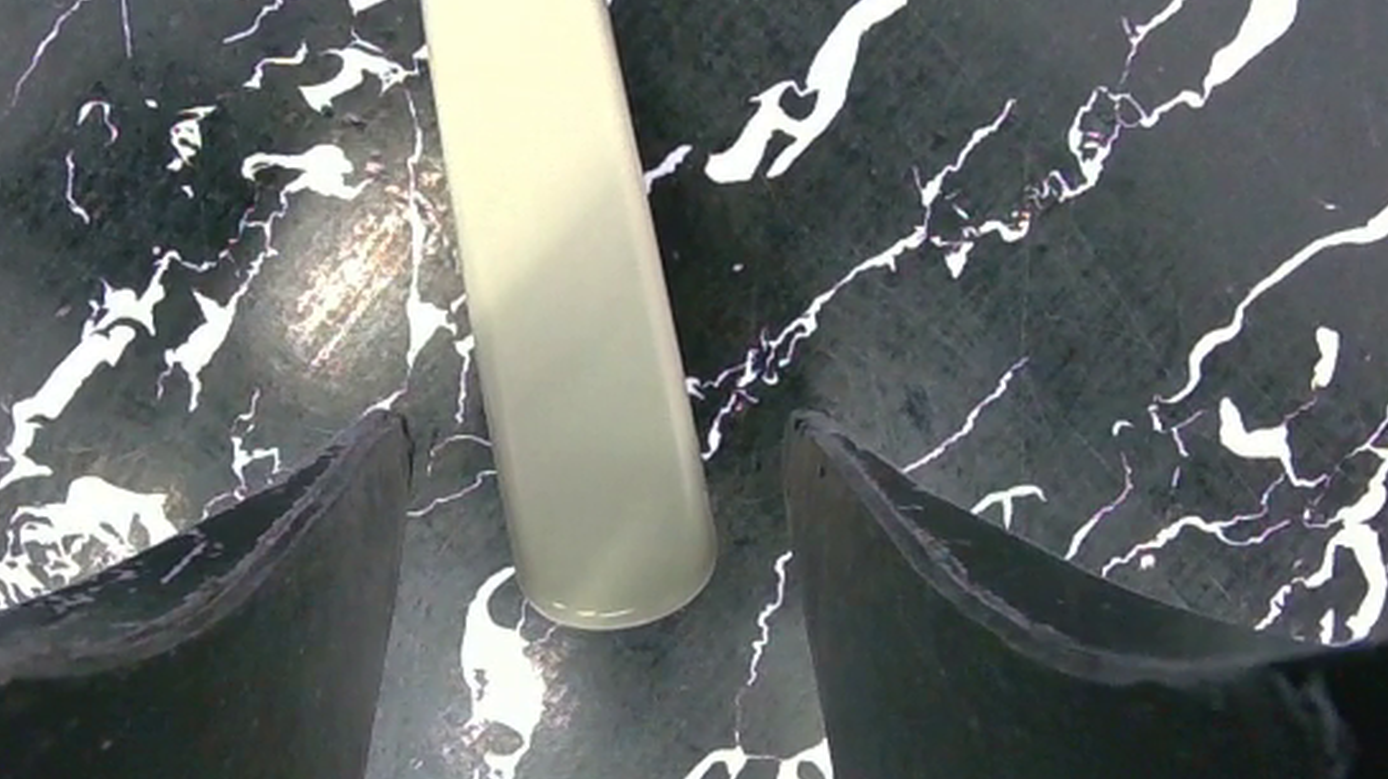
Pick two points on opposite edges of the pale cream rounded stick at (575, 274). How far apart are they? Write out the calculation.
Physical span ~ 2.7 cm
Edges: (467, 296), (657, 259)
Span in pixels = sqrt((657 - 467)**2 + (296 - 259)**2) = 194 px
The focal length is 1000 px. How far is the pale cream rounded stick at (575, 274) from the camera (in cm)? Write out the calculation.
Depth = focal length * physical span / span in pixels = 1000 * 2.7 / 194 = 13.9 cm
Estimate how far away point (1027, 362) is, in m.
0.189
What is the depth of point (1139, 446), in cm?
19.0
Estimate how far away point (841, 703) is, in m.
0.113
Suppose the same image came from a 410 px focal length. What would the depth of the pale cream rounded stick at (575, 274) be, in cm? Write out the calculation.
Depth = focal length * physical span / span in pixels = 410 * 2.7 / 194 = 5.7 cm
